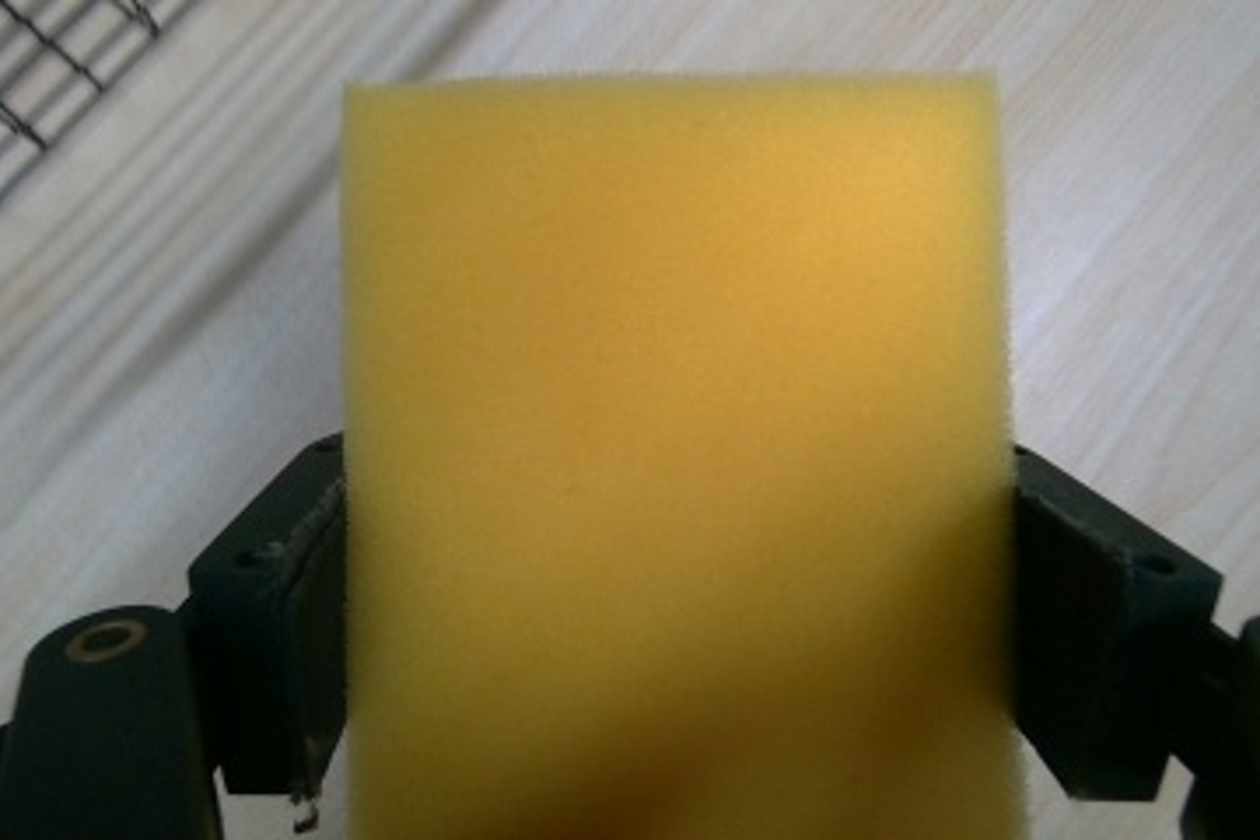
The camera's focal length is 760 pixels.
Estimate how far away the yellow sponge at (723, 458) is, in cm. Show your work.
Physical size: about 6.9 cm
Endpoints: (347, 463), (1008, 455)
Size in the image = sqrt((1008 - 347)^2 + (463 - 455)^2) = 661 px
Depth = focal length * physical size / size in the image = 760 * 6.9 / 661 = 7.9 cm
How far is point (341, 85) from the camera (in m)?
0.129
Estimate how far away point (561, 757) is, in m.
0.077
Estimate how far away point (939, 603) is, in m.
0.078
